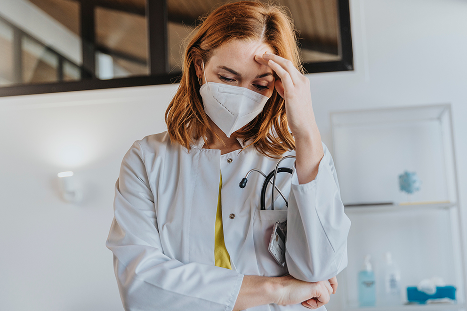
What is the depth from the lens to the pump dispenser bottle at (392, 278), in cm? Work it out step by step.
Edge pixels: (389, 251), (391, 305)
Physical size across the view ≈ 28.3 cm
Size in pixels = √((391 - 389)² + (305 - 251)²) = 54 px
Focal length ≈ 410 px
Distance from the camera = focal length · physical size / size in pixels = 410 · 28.3 / 54 = 214.9 cm
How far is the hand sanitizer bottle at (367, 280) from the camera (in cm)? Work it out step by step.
Edge pixels: (366, 255), (367, 306)
Physical size across the view ≈ 26.8 cm
Size in pixels = √((367 - 366)² + (306 - 255)²) = 51 px
Distance from the camera = focal length · physical size / size in pixels = 410 · 26.8 / 51 = 215.5 cm
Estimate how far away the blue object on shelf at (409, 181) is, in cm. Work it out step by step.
Edge pixels: (408, 171), (408, 194)
Physical size across the view ≈ 12.2 cm
Size in pixels = 194 - 171 = 23 px
Distance from the camera = focal length · physical size / size in pixels = 410 · 12.2 / 23 = 217.5 cm
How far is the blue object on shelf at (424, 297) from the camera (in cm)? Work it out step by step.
Edge pixels: (406, 295), (455, 293)
Physical size across the view ≈ 24.7 cm
Size in pixels = √((455 - 406)² + (295 - 293)²) = 49 px
Distance from the camera = focal length · physical size / size in pixels = 410 · 24.7 / 49 = 206.7 cm
